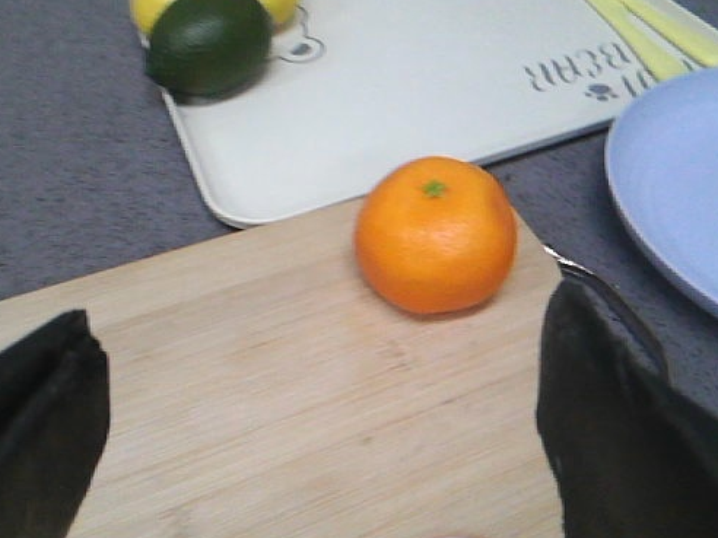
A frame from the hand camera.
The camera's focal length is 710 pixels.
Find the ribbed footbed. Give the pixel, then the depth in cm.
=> Can't see any ribbed footbed.
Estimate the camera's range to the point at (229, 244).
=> 36.7 cm.
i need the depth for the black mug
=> Not in frame.
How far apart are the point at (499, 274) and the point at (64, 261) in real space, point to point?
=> 22.7 cm.
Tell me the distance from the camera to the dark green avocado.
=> 42.9 cm.
